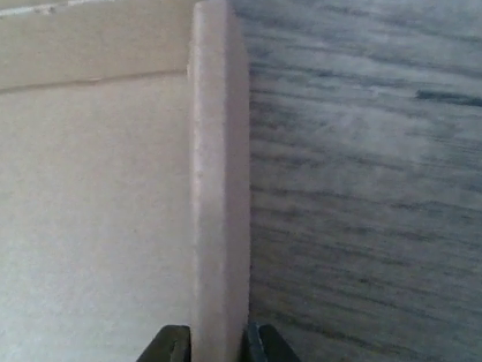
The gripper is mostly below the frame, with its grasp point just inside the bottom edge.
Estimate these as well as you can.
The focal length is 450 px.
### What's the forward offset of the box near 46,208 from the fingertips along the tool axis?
2.8 cm

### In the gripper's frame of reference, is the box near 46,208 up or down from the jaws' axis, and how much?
2.0 cm up

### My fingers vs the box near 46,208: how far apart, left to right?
4.3 cm left

